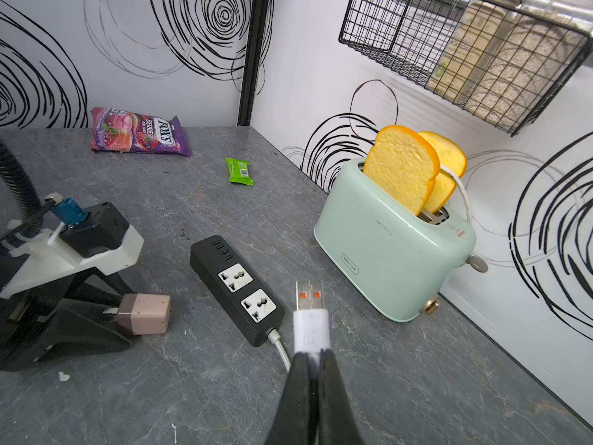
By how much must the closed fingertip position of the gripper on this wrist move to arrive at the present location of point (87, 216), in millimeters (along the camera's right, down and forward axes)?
(-168, -55, 110)

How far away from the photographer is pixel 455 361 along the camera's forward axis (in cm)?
37.7

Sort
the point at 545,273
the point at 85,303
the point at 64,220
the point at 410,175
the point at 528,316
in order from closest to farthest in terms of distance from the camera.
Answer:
the point at 64,220 < the point at 85,303 < the point at 410,175 < the point at 545,273 < the point at 528,316

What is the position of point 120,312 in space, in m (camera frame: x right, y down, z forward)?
(-0.177, 0.085, 0.266)

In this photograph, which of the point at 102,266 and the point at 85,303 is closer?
the point at 102,266

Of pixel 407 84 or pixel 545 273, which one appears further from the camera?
pixel 407 84

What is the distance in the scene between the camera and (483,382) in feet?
1.190

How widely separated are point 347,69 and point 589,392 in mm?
702

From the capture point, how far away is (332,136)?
623 millimetres

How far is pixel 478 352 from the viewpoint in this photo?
1.318 feet

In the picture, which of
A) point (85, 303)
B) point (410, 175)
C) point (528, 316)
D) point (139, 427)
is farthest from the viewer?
point (528, 316)

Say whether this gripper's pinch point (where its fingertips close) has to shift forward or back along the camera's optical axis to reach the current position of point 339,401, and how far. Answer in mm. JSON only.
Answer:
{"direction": "back", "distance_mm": 27}

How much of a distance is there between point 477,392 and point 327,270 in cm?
27.8

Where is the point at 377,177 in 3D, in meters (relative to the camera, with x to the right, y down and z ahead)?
(0.124, -0.064, 0.368)

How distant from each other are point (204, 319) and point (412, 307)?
29.1cm

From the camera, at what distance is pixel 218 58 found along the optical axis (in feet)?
2.272

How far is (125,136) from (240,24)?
420mm

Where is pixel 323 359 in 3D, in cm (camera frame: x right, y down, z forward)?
(1.0, 4.4, 8.6)

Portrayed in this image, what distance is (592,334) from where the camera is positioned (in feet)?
1.166

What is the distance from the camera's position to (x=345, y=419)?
0.207ft

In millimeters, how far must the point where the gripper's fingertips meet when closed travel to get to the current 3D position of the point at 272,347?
248

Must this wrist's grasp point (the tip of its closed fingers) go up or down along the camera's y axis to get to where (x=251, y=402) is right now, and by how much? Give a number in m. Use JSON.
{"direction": "down", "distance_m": 0.131}

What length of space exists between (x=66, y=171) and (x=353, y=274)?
0.505 metres

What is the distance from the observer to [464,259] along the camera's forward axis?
0.312 m

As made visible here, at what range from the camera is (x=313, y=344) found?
94mm

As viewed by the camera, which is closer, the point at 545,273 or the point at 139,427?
the point at 139,427

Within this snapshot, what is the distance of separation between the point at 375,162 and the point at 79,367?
40.8 centimetres
